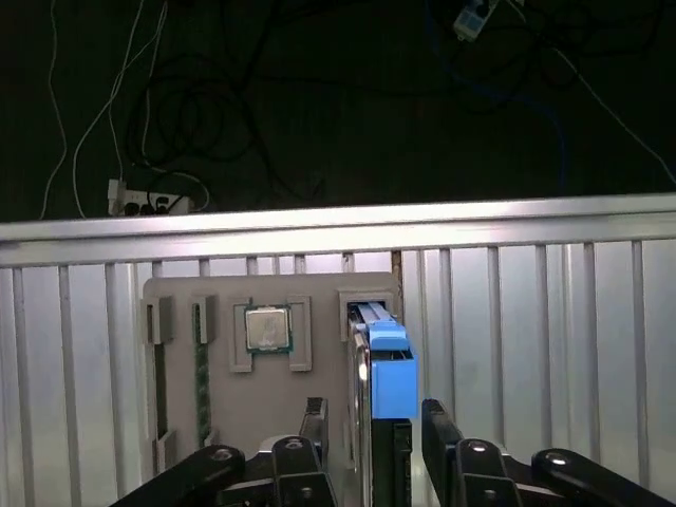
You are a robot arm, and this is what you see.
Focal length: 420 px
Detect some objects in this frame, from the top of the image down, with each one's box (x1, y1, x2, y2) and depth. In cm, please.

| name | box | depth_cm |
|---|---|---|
| blue cable | [425, 0, 567, 194] | 117.6 |
| black cable | [236, 0, 282, 92] | 117.0 |
| black cable | [126, 55, 252, 167] | 117.6 |
| black cable | [253, 74, 453, 98] | 117.3 |
| white power strip | [108, 180, 193, 217] | 114.5 |
| gray plastic tray | [144, 273, 401, 497] | 33.0 |
| CPU chip | [245, 306, 290, 353] | 32.6 |

